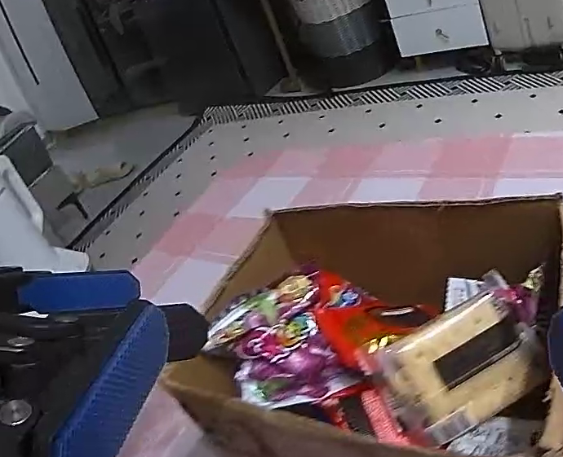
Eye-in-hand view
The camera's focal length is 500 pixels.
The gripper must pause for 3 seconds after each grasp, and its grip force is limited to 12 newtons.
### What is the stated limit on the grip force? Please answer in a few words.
12 newtons

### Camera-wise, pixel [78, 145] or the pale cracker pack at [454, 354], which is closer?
The closer one is the pale cracker pack at [454, 354].

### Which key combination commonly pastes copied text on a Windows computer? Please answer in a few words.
Ctrl and V

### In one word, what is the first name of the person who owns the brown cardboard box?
The photo does not show who owns the box, so I cannot tell.

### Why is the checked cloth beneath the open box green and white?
The checked cloth is pink and white, not green and white.

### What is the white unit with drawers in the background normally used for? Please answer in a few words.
Storing household items

